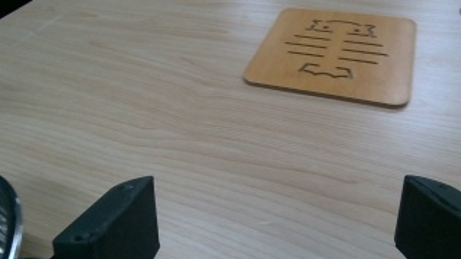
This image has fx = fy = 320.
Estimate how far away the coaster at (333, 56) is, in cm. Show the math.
True size ≈ 13.9 cm
Opposite edges: (263, 40), (411, 64)
Size in the image = √((411 - 263)² + (64 - 40)²) = 150 px
Depth = focal length × true size / size in the image = 320 × 13.9 / 150 = 29.7 cm
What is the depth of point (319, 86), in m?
0.264
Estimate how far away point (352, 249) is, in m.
0.178
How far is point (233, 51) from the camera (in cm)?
31.3
